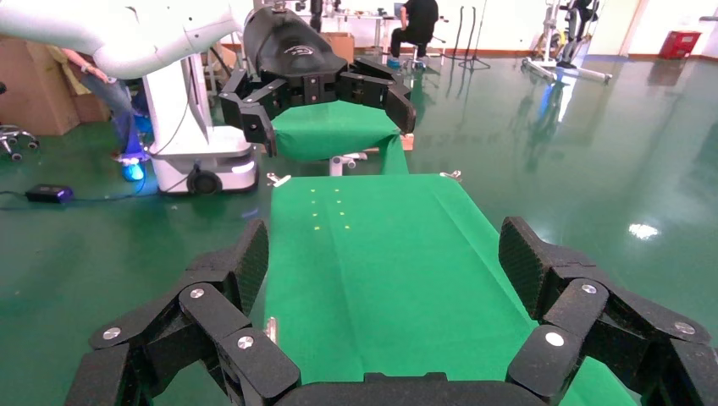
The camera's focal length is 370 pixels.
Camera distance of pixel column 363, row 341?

62 centimetres or so.

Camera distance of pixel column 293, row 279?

74 centimetres or so.

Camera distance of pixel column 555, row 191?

203 centimetres or so.

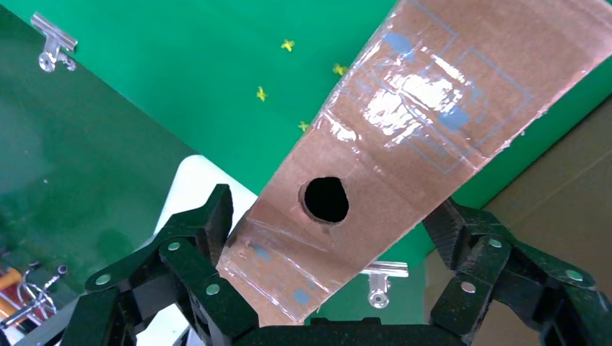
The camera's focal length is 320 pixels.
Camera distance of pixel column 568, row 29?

9 centimetres or so.

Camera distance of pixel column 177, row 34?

35 centimetres or so.

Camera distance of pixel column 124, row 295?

9 centimetres or so.

